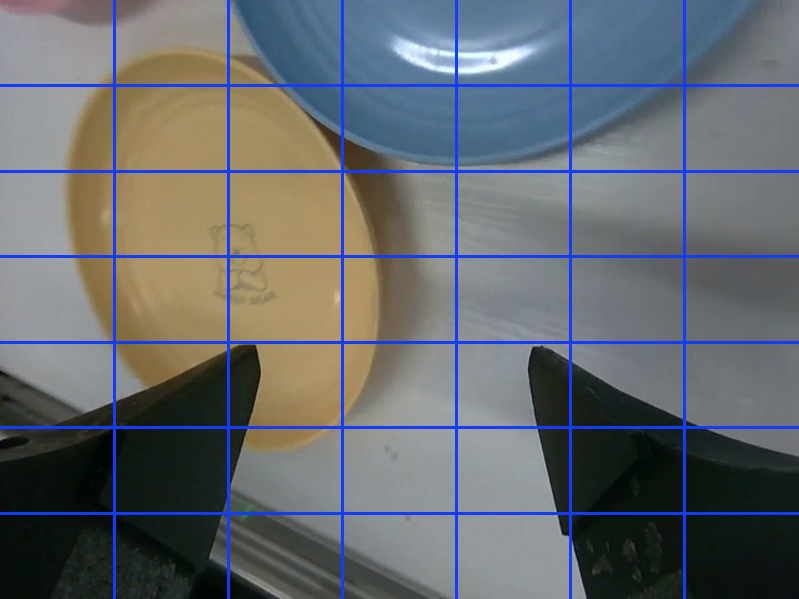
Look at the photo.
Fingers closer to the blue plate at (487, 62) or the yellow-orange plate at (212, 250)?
the blue plate
